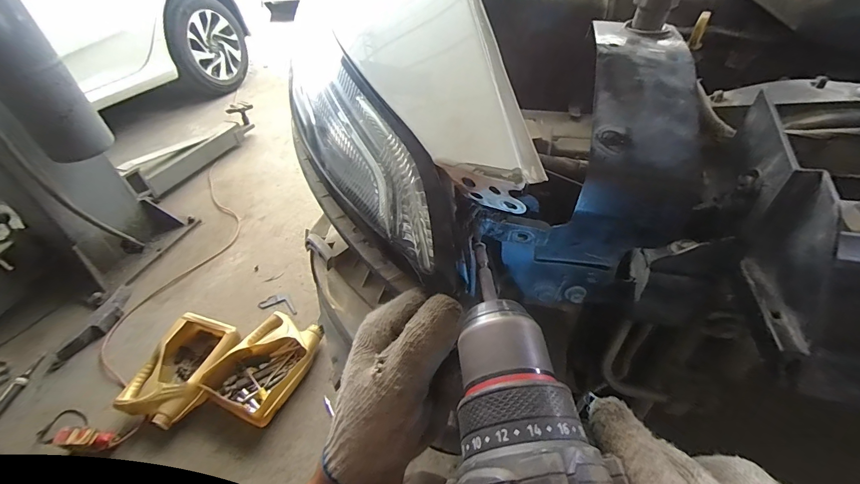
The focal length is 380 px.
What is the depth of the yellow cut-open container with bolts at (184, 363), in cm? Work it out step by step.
Edge pixels: (224, 323), (149, 419)
True span ≈ 35.2 cm
Span in pixels = sqrt((224 - 149)^2 + (419 - 323)^2) = 122 px
Depth = focal length * true span / span in pixels = 380 * 35.2 / 122 = 109.6 cm
